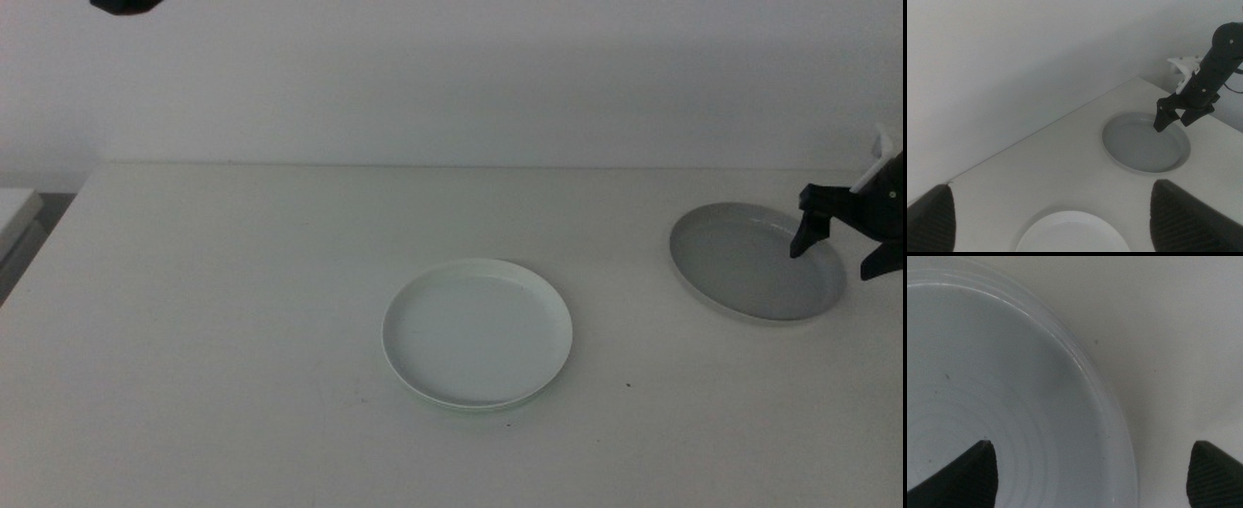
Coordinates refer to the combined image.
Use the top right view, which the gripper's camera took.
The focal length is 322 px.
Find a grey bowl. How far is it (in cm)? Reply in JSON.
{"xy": [1145, 141], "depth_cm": 73.6}
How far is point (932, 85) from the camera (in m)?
0.53
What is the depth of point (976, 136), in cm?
66.1
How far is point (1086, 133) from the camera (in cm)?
78.4
